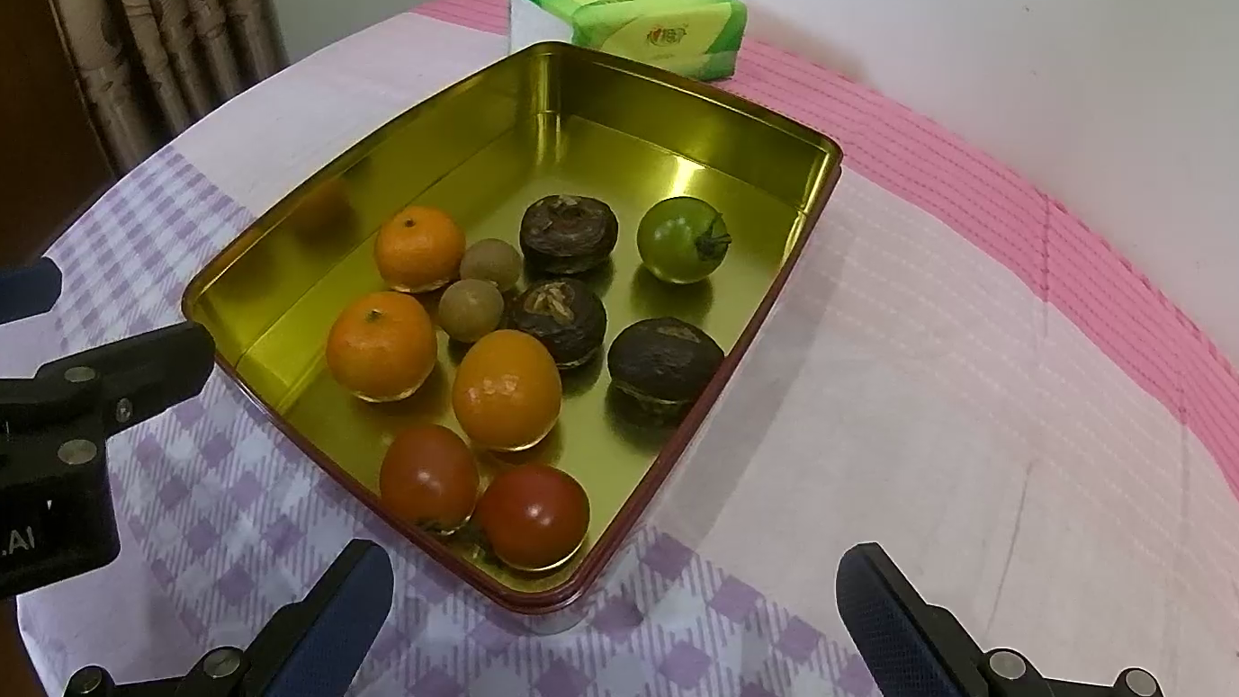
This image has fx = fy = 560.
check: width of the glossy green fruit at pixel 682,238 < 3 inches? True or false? True.
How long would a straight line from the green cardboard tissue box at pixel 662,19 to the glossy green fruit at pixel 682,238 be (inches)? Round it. About 7 inches.
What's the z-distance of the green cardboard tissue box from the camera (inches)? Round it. It's about 11 inches away.
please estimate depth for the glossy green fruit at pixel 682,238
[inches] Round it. Estimated at 8 inches.
